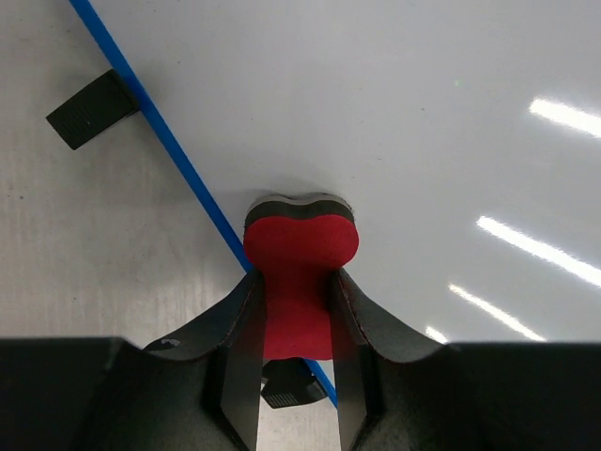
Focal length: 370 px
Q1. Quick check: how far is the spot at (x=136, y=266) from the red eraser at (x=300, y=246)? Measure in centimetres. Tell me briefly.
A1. 7.7cm or so.

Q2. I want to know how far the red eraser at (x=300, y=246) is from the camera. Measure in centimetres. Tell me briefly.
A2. Around 13.1cm.

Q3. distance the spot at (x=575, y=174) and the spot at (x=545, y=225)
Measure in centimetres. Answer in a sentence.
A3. That's roughly 2.2cm.

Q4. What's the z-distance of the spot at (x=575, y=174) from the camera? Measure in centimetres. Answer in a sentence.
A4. It's about 14.4cm away.

